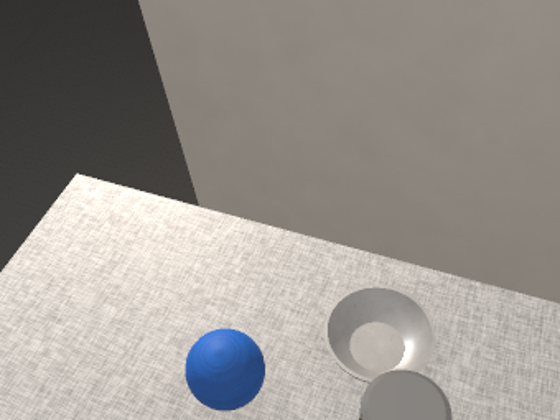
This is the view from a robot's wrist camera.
### The bowl at 379,331 is it farther from camera than the point at 40,144?
No.

### depth of the ball at 224,369
17.5 inches.

### i need the depth for the can at 402,412
13.6 inches.

### What depth would a depth sensor at the camera report for the point at 144,341?
21.1 inches.

### Identify whichever of the point at 516,407 and the point at 76,229 lies farther from the camera.
The point at 76,229.

